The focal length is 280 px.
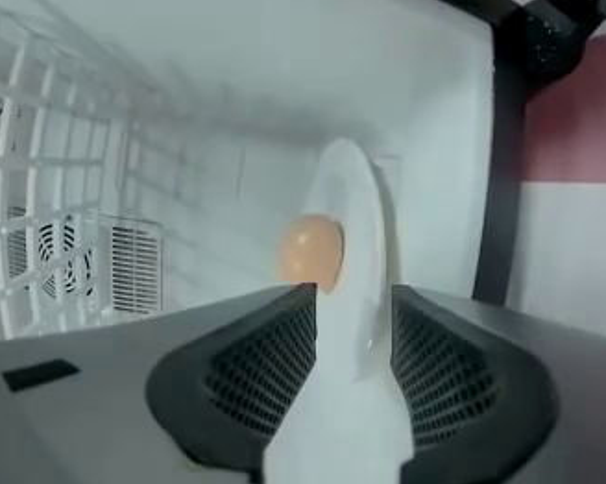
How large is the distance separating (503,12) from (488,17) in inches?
0.44

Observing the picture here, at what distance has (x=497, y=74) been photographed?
74 mm

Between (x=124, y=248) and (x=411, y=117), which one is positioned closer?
(x=411, y=117)

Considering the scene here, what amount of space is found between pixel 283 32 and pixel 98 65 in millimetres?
143

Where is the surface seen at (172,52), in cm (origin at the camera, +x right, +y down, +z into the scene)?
(-7.0, -8.9, 11.5)

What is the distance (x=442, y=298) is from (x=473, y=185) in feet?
0.141

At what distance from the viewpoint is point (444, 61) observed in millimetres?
80

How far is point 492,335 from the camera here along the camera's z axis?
0.222ft

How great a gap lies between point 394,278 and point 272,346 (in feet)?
0.200

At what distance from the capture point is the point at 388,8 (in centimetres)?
6.4

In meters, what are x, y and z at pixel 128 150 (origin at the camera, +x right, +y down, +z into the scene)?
(-0.170, -0.077, 0.244)

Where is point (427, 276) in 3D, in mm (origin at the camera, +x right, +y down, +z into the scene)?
(49, 15, 108)

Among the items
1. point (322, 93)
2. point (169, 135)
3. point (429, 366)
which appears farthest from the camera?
point (169, 135)

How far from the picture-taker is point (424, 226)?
10.9cm

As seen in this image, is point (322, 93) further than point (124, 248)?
No

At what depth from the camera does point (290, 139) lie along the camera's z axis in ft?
0.850

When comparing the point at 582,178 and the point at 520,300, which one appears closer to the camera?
the point at 582,178

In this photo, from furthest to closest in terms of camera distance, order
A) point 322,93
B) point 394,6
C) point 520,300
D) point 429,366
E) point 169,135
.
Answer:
point 169,135
point 322,93
point 520,300
point 429,366
point 394,6

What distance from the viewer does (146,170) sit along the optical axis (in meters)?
0.252

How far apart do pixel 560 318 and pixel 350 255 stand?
110 millimetres

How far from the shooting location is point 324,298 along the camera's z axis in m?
0.199

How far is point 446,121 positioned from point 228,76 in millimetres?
122

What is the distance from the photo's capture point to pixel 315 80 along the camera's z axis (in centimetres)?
12.9
